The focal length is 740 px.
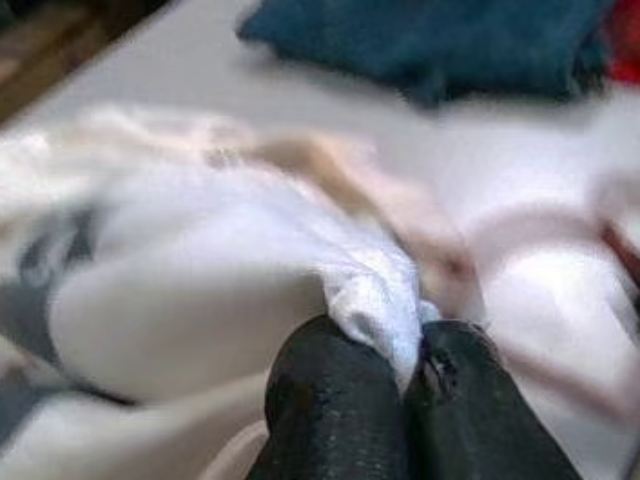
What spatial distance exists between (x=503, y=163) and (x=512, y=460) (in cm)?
41.9

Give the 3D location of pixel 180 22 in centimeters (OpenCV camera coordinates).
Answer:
(-15.8, -24.5, 84.9)

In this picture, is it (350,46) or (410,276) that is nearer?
(410,276)

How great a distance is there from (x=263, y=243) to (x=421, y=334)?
0.098 ft

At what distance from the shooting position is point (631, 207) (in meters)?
0.399

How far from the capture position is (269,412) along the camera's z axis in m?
0.079

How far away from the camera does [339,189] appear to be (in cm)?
36.0

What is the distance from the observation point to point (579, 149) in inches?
17.82

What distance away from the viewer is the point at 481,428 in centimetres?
6.6

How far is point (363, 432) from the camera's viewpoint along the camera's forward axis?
65mm

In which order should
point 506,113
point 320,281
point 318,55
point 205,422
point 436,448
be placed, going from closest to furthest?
1. point 436,448
2. point 320,281
3. point 205,422
4. point 506,113
5. point 318,55

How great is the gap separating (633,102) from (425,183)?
0.144 metres

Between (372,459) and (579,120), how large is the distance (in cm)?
45.4

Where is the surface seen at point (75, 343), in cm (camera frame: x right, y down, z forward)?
(-4.8, 2.1, 14.4)

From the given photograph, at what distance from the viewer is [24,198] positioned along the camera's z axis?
1.240 feet

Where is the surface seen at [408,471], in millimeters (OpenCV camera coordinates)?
(8, 22, 67)

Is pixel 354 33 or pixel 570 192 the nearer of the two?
pixel 570 192

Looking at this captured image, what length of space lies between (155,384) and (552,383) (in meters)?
0.243

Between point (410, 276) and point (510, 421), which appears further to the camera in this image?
point (410, 276)

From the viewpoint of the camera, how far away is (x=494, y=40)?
512 mm

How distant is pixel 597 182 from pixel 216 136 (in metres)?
0.222

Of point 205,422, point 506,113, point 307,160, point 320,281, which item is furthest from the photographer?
point 506,113

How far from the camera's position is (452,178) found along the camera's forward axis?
1.539 feet
